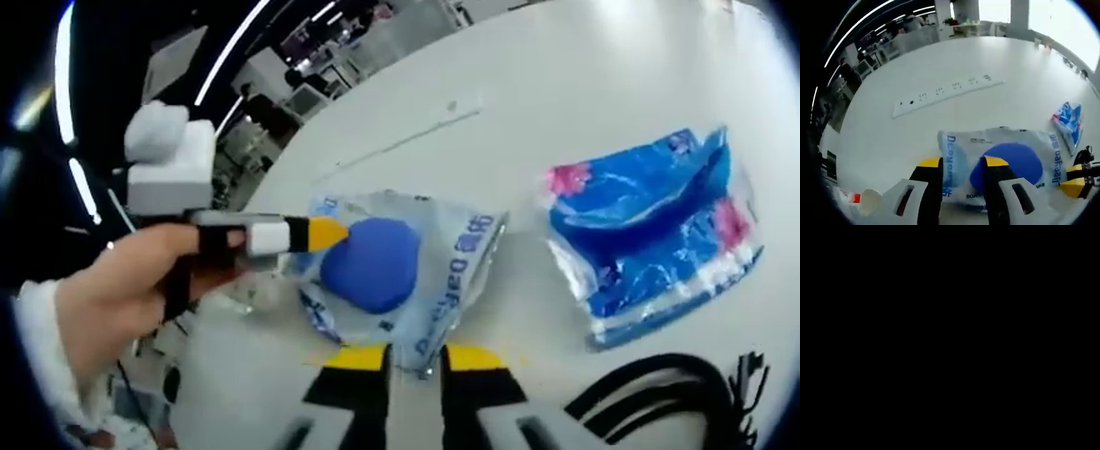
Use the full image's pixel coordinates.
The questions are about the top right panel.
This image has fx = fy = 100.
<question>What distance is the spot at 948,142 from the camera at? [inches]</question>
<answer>5 inches</answer>
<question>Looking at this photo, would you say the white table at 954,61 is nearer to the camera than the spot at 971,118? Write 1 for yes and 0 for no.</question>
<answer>0</answer>
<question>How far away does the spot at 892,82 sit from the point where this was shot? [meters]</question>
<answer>0.30 meters</answer>
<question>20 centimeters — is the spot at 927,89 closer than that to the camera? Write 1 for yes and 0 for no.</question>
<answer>0</answer>
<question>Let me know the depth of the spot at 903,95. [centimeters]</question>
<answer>24 centimeters</answer>
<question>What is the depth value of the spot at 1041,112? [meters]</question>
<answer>0.17 meters</answer>
